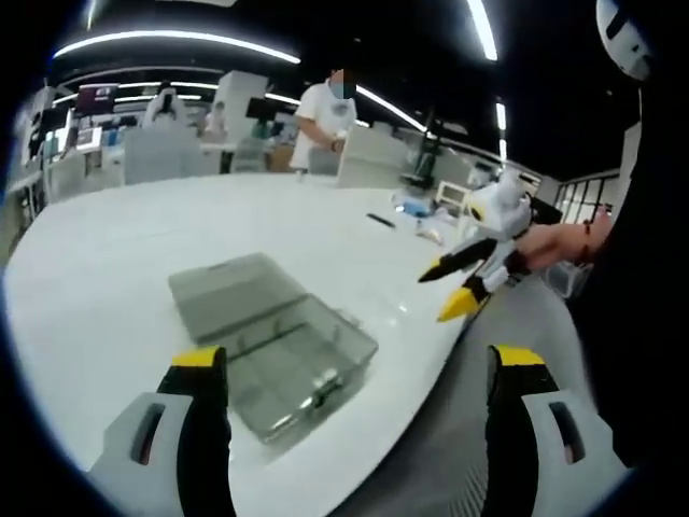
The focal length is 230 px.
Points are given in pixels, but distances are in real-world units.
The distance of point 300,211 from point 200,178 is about 620 mm.
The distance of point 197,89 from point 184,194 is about 5116 mm.
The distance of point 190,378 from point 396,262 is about 514 mm.
